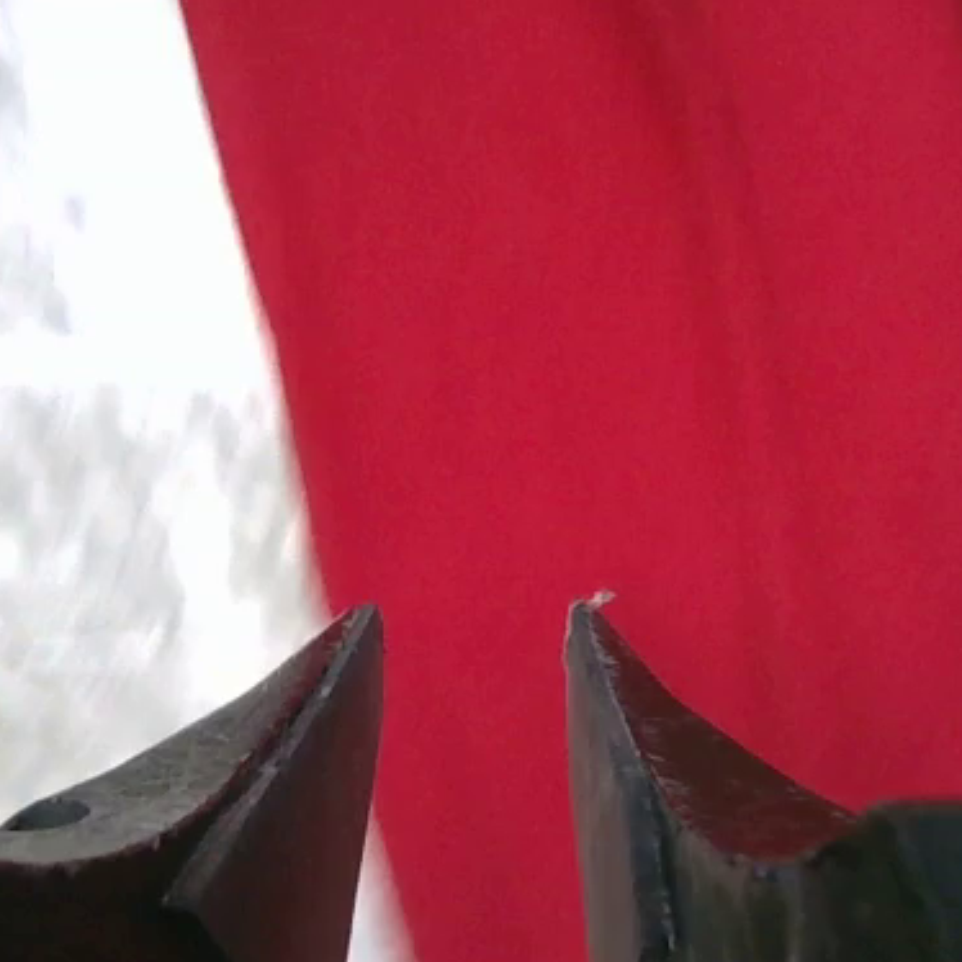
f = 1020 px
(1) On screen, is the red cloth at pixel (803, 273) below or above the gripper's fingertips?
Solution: The red cloth at pixel (803, 273) appears above the gripper's fingertips in the picture.
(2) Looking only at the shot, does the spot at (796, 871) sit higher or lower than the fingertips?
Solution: The spot at (796, 871) is lower in the shot.
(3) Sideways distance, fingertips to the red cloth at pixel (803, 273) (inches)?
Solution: Roughly 2.9in right.
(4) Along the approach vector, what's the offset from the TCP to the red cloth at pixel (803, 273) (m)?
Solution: About 0.113m.
